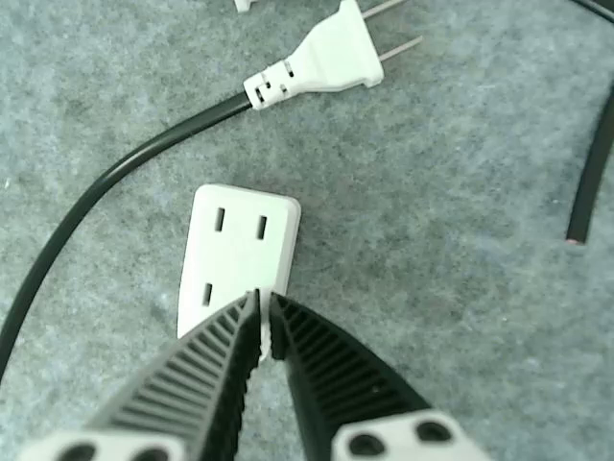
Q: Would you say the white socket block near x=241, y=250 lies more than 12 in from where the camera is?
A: no
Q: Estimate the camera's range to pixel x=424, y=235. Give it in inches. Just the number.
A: 5.3
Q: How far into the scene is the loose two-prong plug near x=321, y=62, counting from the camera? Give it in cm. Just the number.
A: 12.4
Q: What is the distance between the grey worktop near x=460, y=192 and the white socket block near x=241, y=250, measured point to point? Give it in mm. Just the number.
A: 69
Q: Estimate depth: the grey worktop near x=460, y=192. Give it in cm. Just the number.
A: 13.4
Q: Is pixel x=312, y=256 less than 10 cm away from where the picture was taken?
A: no
